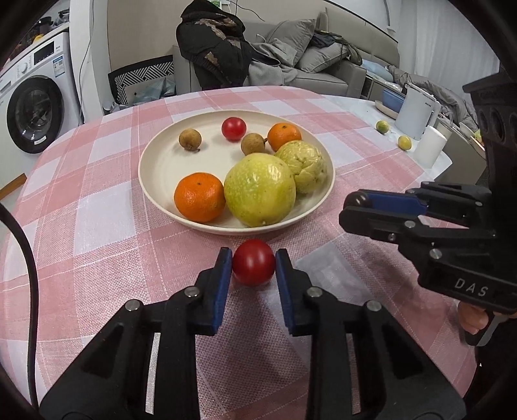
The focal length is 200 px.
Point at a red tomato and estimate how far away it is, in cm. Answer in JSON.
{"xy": [234, 128], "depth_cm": 22.5}
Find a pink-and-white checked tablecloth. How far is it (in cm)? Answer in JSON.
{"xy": [97, 200], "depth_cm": 16.4}
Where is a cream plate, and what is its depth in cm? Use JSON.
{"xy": [155, 167], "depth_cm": 18.5}
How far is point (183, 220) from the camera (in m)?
0.127
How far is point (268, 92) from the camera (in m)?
0.414
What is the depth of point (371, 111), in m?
0.741
